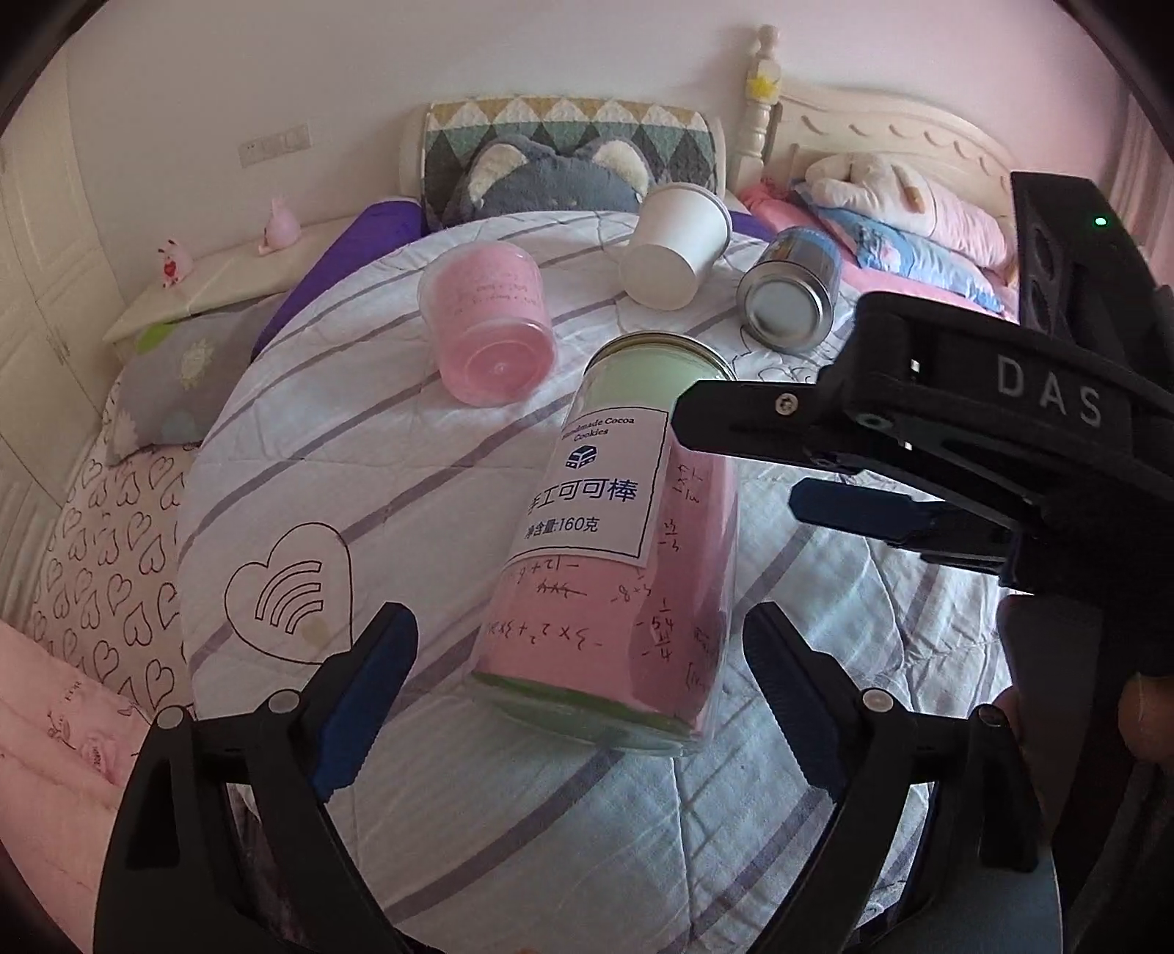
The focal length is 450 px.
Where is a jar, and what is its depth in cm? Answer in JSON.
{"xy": [605, 630], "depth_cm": 9.3}
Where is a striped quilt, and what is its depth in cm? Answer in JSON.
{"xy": [491, 836], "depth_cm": 10.6}
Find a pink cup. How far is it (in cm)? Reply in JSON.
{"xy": [483, 306], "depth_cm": 18.5}
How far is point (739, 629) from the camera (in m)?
0.154
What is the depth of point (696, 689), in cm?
9.3
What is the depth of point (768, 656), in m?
0.094
